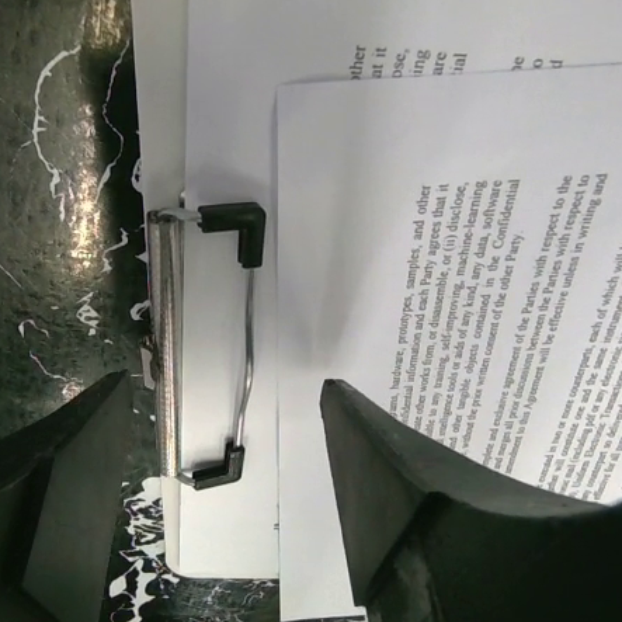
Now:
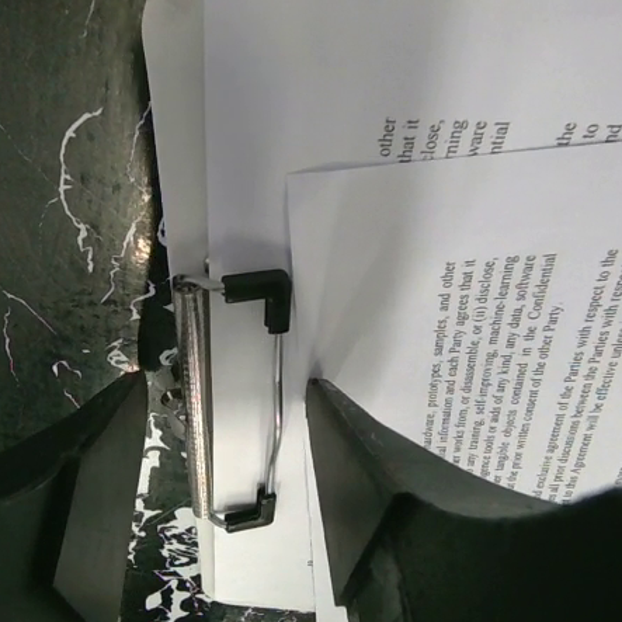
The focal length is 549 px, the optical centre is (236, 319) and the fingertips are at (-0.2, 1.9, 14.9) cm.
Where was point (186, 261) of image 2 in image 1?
[161, 196]
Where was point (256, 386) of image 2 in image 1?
[226, 327]
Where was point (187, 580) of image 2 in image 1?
[153, 559]
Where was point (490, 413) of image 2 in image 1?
[455, 348]
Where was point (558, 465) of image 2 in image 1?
[513, 401]
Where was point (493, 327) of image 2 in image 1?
[461, 257]
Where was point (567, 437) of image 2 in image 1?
[523, 371]
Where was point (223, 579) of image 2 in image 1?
[189, 546]
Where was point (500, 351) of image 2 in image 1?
[466, 282]
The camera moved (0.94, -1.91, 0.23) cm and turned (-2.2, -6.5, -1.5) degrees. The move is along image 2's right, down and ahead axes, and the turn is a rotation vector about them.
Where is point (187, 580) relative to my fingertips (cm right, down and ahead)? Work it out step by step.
In image 1: (153, 559)
Lens distortion: small
Corrected for the turn = (153, 559) rotated by (2.2, 6.5, 1.5) degrees = (211, 530)
Disparity in y = 530 - 580 = -50 px
Pixels from centre = 530 - 319 = 211 px
Depth = (focal length · move down - pixels from centre · move ahead) / disparity = (549 · (-1.91) - 211 · 0.23) / (-50) = (-1048.59 - 48.53) / (-50) = -1097.12 / (-50) = 21.9 cm
Right of the camera = (x - centre x) · depth / focal length = (187 - 236) · 21.9 / 549 = -2.0 cm
Down from the camera = (y - centre y) · depth / focal length = (580 - 319) · 21.9 / 549 = 10.4 cm
Offset = (right, down, depth) - fingertips = (-2.0, 10.4, 21.9) - (-0.2, 1.9, 14.9) = (-1.8, 8.5, 7.0) cm
Would closing now pinch that exact spot? no
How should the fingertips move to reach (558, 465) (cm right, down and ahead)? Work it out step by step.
In image 1: (513, 401)
Lens distortion: small
Corrected for the turn = (513, 401) rotated by (2.2, 6.5, 1.5) degrees = (592, 393)
Disparity in y = 393 - 465 = -72 px
Pixels from centre = 393 - 319 = 74 px
Depth = (focal length · move down - pixels from centre · move ahead) / disparity = (549 · (-1.91) - 74 · 0.23) / (-72) = (-1048.59 - 17.02) / (-72) = -1065.61 / (-72) = 14.8 cm
Right of the camera = (x - centre x) · depth / focal length = (558 - 236) · 14.8 / 549 = 8.7 cm
Down from the camera = (y - centre y) · depth / focal length = (465 - 319) · 14.8 / 549 = 3.9 cm
Offset = (right, down, depth) - fingertips = (8.7, 3.9, 14.8) - (-0.2, 1.9, 14.9) = (8.9, 2.0, -0.1) cm
Would closing now pinch that exact spot? no
